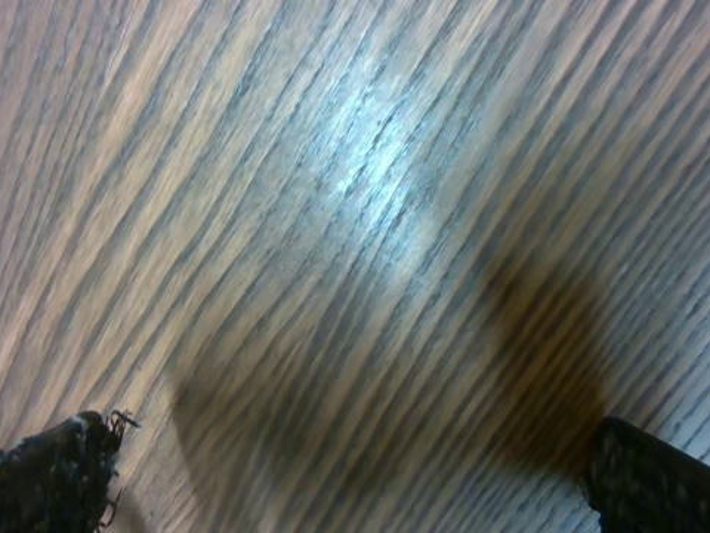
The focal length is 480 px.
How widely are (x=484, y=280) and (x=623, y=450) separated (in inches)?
1.53

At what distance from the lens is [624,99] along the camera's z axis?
87 millimetres

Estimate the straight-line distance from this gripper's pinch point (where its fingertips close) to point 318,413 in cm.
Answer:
1.9

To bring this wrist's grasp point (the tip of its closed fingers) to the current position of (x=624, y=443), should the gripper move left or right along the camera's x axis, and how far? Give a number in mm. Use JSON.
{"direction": "right", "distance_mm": 46}

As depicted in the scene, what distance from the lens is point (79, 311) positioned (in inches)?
4.87

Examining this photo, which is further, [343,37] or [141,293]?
[141,293]

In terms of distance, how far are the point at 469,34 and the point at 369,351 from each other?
6.8 cm

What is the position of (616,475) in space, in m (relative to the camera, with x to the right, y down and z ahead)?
(0.047, 0.038, 0.086)

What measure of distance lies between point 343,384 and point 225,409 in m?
0.031

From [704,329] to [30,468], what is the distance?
0.383ft

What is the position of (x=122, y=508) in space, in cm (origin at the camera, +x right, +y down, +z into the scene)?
(-6.3, 6.5, 13.0)

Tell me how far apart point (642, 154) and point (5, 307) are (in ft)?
0.515

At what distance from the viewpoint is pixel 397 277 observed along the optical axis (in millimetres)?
102

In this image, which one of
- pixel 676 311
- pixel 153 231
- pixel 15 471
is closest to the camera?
pixel 15 471

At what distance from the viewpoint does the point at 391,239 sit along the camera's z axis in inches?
3.99

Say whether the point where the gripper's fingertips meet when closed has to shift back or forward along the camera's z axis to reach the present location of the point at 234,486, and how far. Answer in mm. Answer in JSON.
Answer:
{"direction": "forward", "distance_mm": 25}

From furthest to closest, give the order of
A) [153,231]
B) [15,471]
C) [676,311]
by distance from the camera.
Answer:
[153,231] → [676,311] → [15,471]

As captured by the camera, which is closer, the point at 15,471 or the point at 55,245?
the point at 15,471

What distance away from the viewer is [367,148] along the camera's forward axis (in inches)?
3.93

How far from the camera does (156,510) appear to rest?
0.127 meters

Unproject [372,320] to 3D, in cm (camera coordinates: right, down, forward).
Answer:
(0.4, 1.2, 10.5)

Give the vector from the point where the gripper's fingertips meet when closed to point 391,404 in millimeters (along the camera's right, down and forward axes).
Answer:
(7, -4, 12)

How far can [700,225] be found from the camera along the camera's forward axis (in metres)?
0.087

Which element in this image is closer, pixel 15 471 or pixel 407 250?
pixel 15 471

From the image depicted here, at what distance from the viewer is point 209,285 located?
11.3cm

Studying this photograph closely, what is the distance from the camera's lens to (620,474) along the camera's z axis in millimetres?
84

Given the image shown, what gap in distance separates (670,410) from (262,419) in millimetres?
87
